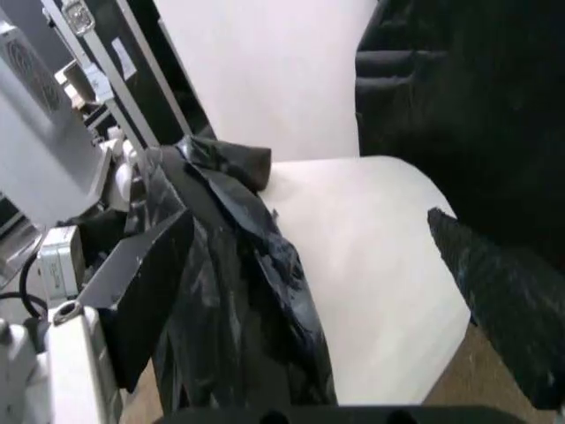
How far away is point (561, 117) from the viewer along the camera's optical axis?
10.45 inches

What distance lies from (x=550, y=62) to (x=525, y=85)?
0.021 meters

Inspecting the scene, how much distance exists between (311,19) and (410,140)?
0.701 feet

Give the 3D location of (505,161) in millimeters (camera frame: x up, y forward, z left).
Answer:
(42, 307, -246)

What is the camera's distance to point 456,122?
0.319 meters

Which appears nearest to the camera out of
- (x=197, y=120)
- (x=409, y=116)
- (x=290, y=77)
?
(x=409, y=116)

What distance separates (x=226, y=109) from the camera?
0.800m

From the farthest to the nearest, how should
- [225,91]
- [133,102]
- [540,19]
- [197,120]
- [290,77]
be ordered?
[197,120], [133,102], [225,91], [290,77], [540,19]

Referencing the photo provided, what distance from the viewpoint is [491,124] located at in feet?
0.983

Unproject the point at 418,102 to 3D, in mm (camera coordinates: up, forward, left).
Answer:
(99, 337, -165)

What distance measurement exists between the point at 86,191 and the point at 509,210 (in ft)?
5.593

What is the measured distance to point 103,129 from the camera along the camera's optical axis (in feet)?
6.456

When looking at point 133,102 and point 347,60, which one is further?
point 133,102

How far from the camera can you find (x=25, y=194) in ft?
4.397

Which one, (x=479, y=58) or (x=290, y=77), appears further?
(x=290, y=77)

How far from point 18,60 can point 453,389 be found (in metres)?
1.798

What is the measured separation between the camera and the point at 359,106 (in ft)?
1.291

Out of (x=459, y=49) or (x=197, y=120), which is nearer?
(x=459, y=49)

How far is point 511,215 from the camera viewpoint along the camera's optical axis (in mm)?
327

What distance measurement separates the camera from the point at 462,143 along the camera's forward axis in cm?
32.5

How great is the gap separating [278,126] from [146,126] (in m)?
0.748

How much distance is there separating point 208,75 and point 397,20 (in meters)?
0.564

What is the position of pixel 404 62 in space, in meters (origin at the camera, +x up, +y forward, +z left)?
(0.130, 0.326, -0.144)
